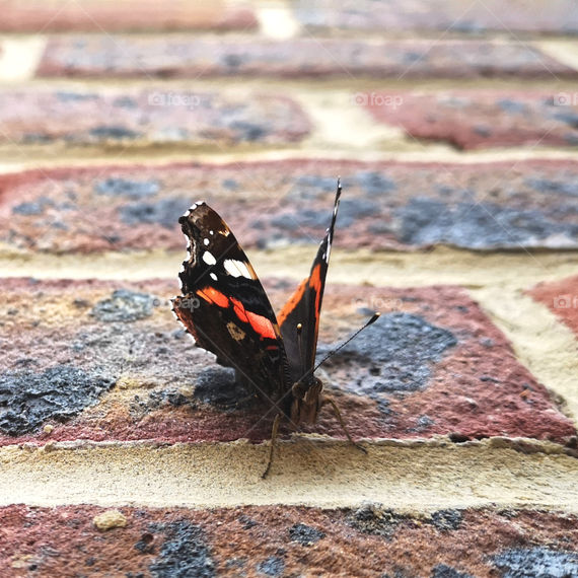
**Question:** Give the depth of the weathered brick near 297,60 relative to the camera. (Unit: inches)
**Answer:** Roughly 16.6 inches.

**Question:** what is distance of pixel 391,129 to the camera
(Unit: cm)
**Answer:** That's 36.8 centimetres.

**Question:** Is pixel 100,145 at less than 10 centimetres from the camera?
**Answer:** No

